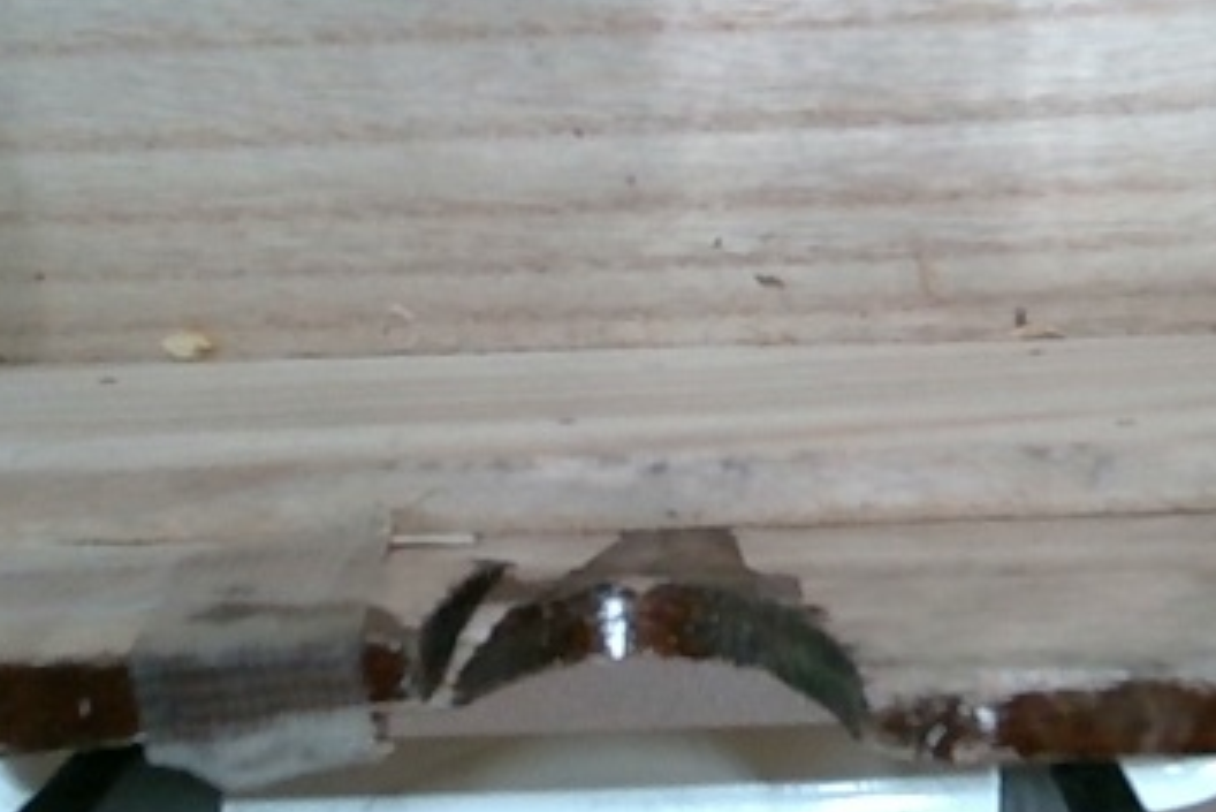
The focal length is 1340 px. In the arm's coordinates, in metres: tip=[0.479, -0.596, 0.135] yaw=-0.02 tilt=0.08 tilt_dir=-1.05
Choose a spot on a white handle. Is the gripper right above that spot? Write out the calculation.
White handle: pixel (613, 786)
Spot straight below the gripper: (615, 563)
Error right in the image ≈ 0.000 m
Error up in the image ≈ -0.016 m
Image right, in the arm's axes = (cos(yaw), sin(yaw)) = (cos(-0.02), sin(-0.02)) = (1.000, -0.020)
Image up, in the arm's axes = (-sin(yaw), cos(yaw)) = (0.020, 1.000)
Move = error right × image right + error up × image up = 0.000 × (1.000, -0.020) + (-0.016) × (0.020, 1.000) = (0.000, -0.016) m
New position = tip + move = (0.479, -0.596) + (0.000, -0.016) = (0.479, -0.612) m
Distance to move = √(0.000² + (-0.016)²) = 0.016 m
Lined up (within 0.02 m)? 0.016 < 0.02, so yes
